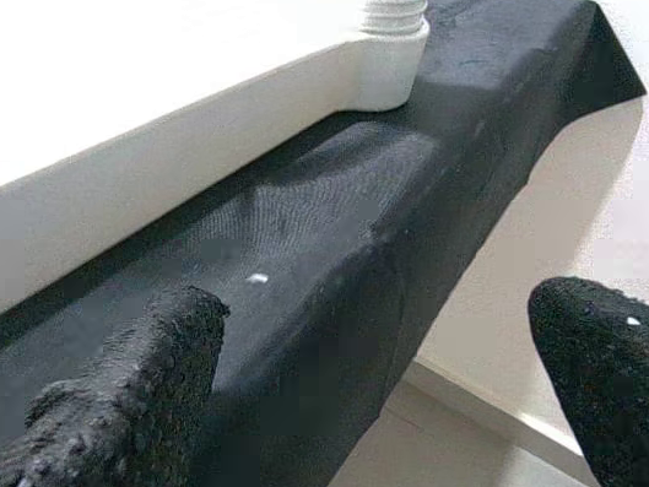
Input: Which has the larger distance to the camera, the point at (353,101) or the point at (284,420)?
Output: point at (353,101)
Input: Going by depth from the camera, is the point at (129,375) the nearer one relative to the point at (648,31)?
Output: Yes.
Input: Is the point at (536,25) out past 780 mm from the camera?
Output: No.
